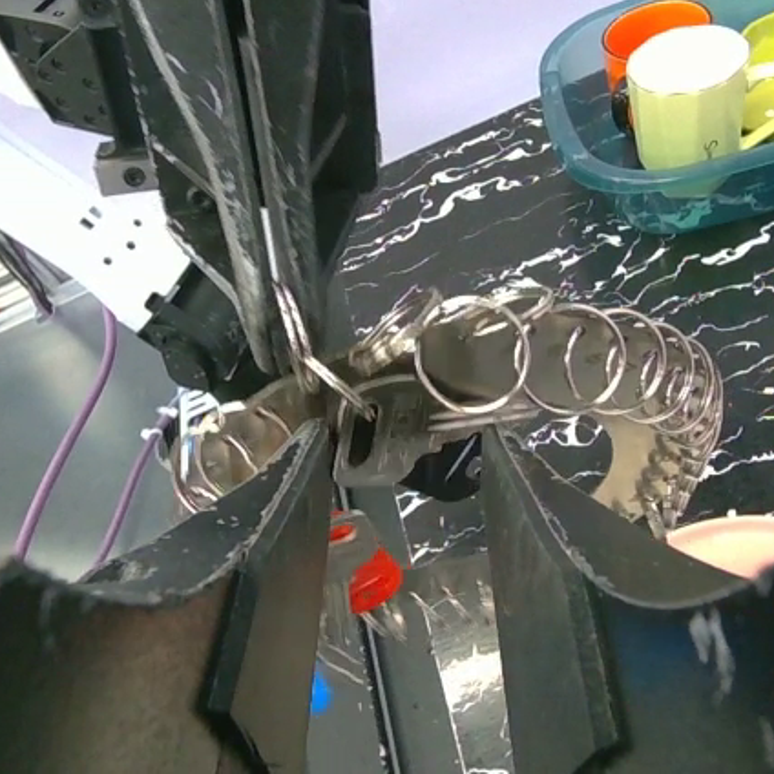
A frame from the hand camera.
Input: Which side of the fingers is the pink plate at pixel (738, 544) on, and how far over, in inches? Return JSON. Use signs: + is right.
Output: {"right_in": 7.3}
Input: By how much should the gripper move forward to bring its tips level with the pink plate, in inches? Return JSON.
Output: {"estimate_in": 3.5}
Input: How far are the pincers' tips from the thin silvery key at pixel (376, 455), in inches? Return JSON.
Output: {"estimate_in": 0.3}
